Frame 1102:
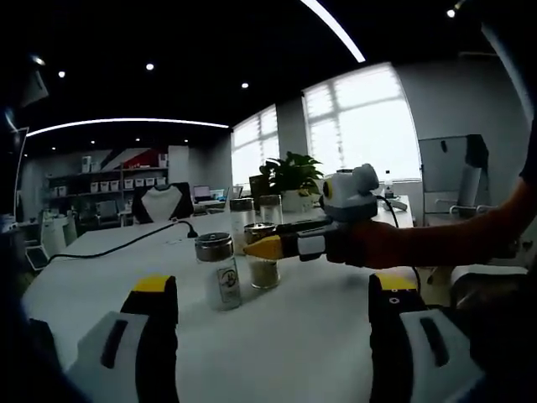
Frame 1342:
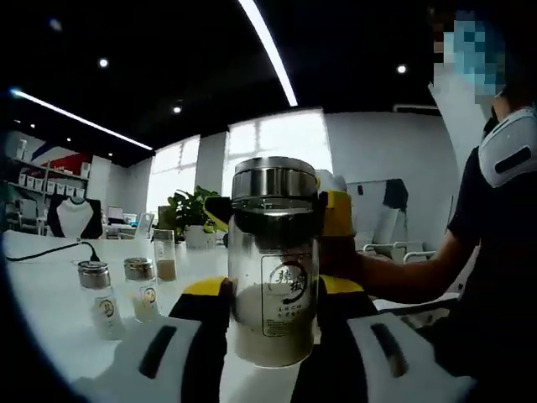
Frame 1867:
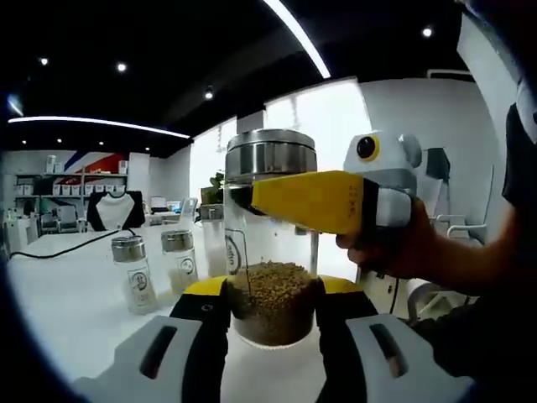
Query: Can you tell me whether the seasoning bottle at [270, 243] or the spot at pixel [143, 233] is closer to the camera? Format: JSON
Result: {"answer": "seasoning bottle at [270, 243]"}
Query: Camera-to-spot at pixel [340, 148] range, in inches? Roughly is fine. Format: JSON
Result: {"answer_in": 88}
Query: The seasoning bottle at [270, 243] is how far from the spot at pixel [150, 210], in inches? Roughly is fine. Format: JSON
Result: {"answer_in": 136}
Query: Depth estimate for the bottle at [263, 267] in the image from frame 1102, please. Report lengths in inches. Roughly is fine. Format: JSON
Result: {"answer_in": 9}
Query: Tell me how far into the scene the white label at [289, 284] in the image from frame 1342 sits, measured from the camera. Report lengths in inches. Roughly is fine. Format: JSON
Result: {"answer_in": 3}
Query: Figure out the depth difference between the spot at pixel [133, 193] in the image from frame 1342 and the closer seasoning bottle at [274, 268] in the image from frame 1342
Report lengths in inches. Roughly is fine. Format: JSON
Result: {"answer_in": 139}
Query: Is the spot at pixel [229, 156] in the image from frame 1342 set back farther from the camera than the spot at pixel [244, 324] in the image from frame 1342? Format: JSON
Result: {"answer": true}
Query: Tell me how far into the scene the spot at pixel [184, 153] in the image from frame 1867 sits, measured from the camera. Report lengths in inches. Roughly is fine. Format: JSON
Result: {"answer_in": 165}
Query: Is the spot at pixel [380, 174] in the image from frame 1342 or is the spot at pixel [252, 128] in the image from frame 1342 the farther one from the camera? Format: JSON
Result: {"answer": "spot at pixel [252, 128] in the image from frame 1342"}
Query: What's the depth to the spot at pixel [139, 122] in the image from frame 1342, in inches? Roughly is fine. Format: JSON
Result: {"answer_in": 105}
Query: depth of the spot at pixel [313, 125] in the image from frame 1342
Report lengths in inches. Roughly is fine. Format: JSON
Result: {"answer_in": 99}
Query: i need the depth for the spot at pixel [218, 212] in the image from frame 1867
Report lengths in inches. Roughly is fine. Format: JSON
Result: {"answer_in": 10}
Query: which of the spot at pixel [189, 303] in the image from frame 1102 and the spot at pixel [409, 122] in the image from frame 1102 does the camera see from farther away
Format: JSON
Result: {"answer": "spot at pixel [409, 122] in the image from frame 1102"}
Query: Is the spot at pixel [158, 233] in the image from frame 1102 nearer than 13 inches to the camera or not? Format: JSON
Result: {"answer": false}
